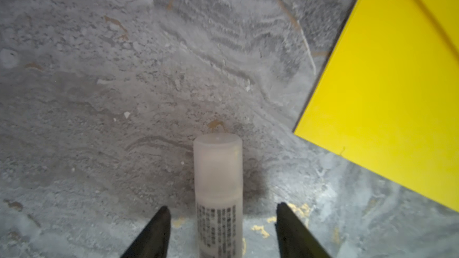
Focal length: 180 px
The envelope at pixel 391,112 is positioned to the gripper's right.
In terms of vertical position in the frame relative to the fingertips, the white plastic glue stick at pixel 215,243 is further down.
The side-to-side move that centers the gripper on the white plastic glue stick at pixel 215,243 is 0.3 centimeters left.
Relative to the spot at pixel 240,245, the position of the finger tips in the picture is higher.
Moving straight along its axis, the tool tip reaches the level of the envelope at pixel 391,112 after 3.0 centimeters.
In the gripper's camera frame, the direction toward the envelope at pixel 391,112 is up.
